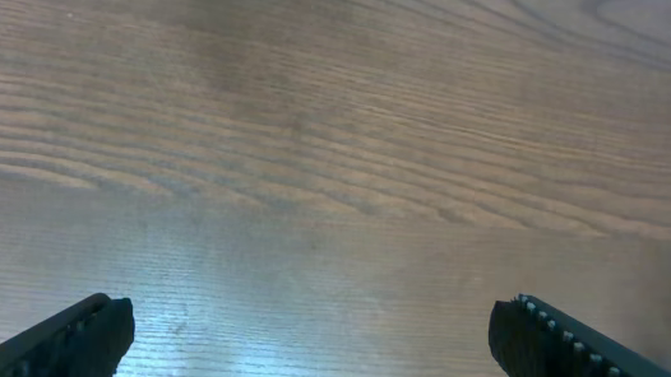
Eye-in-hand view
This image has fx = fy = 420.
How far does point x=52, y=27 lie from the point of view of this shot? I need it in centimeters. Number only. 30.9
From where the camera sits, does point x=524, y=26 lie nearer than point x=42, y=287? Yes or no? No.
Is point x=466, y=12 nearer to the camera than point x=660, y=347, or the other way round? point x=466, y=12
Estimate the distance from the camera to point x=320, y=33. I need it in centimeters. Number only. 37.0
distance camera point x=156, y=313
I need it in centimeters. Number only. 33.4
So how far is point x=524, y=26 from point x=466, y=12? I need it in centimeters. Number only. 6.9
Tell me how far it is between point x=156, y=313 and point x=52, y=27. I need it in centimeters. Number only. 24.4
